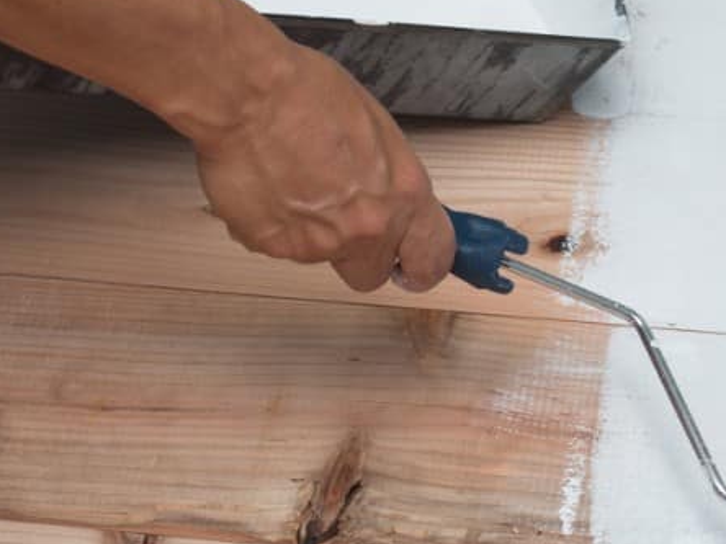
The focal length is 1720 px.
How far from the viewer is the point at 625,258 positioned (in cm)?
131

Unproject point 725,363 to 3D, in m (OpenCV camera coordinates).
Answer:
(0.27, 0.07, 1.25)

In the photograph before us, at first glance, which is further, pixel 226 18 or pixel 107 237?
pixel 107 237

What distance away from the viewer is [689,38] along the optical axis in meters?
1.44

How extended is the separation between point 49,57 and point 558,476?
1.61 ft

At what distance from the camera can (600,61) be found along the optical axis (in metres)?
1.26

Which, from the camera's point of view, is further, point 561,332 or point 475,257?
point 561,332

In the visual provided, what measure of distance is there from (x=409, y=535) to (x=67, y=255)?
1.14 ft

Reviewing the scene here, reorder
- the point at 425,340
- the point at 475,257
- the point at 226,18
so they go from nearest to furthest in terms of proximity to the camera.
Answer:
the point at 226,18
the point at 475,257
the point at 425,340

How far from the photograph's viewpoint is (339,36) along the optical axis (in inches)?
47.3

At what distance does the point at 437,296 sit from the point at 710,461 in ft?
0.83

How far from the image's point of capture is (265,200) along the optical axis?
96 cm

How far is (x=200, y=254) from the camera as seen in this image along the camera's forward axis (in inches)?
52.0

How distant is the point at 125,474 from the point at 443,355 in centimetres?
24

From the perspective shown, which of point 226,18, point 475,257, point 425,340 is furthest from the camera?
point 425,340

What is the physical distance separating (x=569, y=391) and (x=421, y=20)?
32 cm

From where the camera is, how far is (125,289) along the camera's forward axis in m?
1.30

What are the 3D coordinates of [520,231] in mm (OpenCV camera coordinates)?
(123, -32, 1332)

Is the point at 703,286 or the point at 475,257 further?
the point at 703,286

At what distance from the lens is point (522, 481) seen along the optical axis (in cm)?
120

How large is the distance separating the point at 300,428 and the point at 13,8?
17.9 inches

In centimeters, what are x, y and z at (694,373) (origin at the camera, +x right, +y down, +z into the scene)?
(24, 7, 125)

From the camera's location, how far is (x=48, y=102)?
1.39 m
